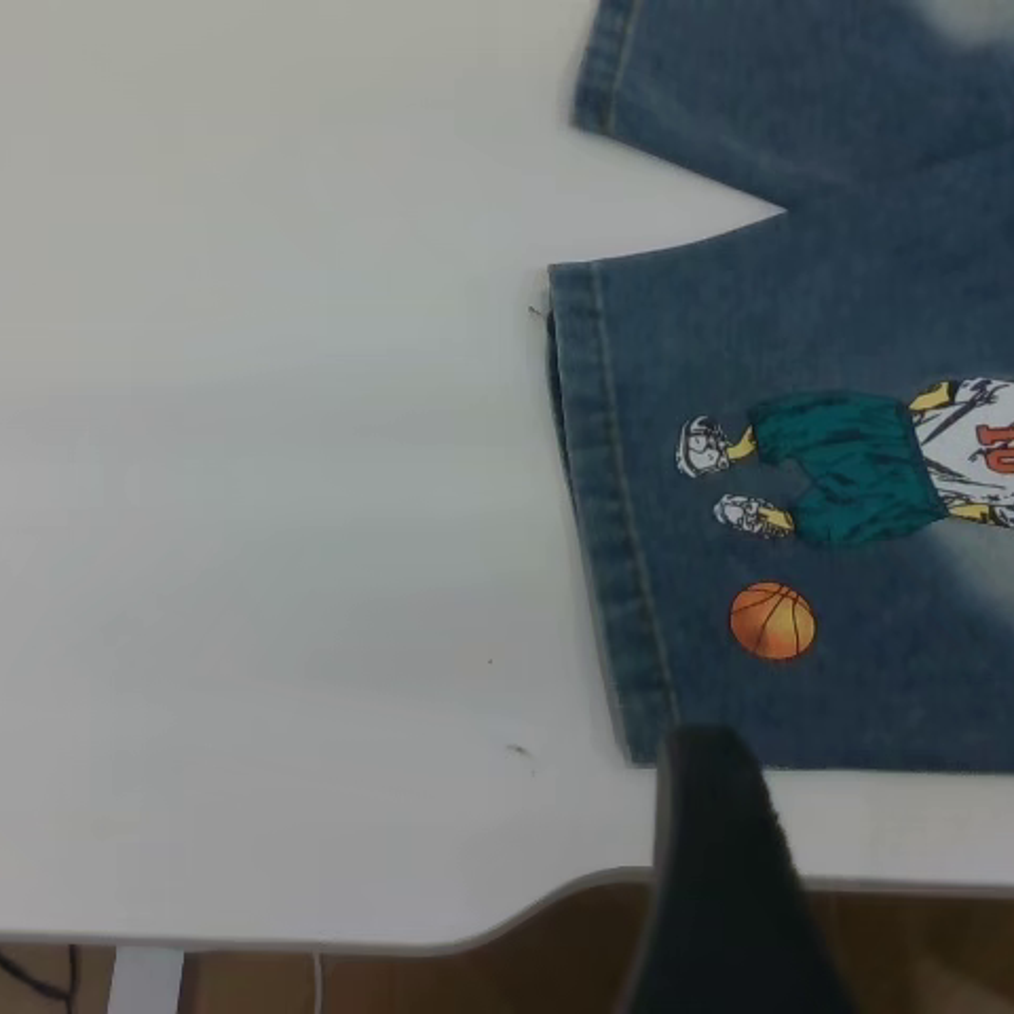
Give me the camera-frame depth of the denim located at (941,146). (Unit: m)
0.520

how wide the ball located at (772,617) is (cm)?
2.7

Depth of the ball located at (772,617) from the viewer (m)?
0.429

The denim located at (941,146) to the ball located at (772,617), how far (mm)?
221

